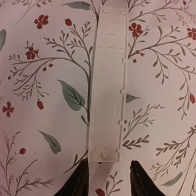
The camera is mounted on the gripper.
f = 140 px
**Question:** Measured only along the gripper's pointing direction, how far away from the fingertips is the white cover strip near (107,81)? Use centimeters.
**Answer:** ~5.0 centimeters

